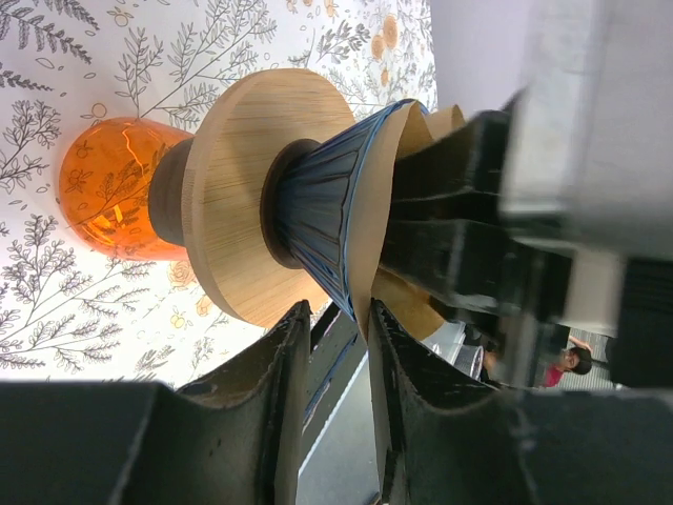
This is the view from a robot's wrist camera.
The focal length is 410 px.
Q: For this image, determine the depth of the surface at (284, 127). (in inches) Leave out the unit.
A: 6.8
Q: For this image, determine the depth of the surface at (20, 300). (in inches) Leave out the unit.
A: 8.9
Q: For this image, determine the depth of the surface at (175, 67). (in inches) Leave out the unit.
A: 11.0
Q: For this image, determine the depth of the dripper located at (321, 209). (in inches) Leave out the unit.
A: 5.7
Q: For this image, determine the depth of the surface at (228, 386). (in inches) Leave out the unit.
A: 2.9
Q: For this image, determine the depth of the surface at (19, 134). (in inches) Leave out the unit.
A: 8.3
